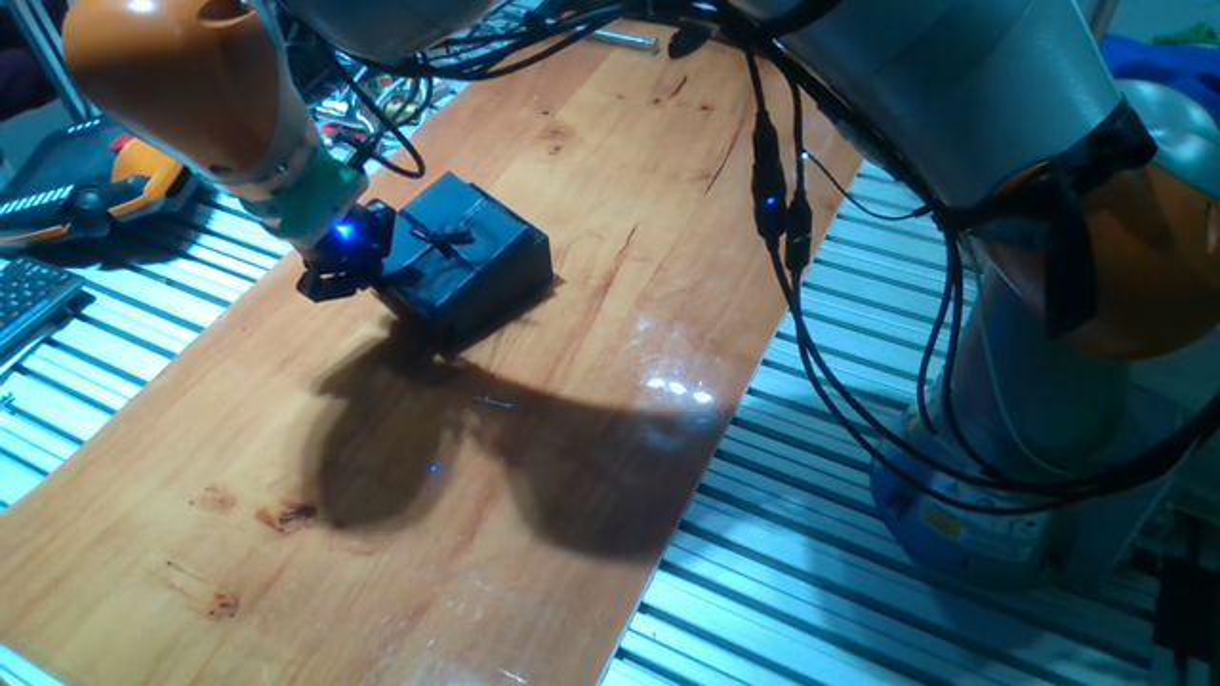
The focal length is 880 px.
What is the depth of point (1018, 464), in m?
0.67
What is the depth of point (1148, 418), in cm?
66.7
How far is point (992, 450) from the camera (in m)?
0.68
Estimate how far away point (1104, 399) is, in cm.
64.9
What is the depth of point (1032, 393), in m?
0.66
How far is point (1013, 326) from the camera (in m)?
0.67
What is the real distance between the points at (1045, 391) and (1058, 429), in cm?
2.9
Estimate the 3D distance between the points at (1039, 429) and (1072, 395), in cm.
3.4
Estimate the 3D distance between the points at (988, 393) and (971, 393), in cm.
1.4
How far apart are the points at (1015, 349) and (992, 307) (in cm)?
3.7
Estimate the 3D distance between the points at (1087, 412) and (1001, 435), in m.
0.06
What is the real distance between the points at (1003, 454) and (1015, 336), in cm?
9.1
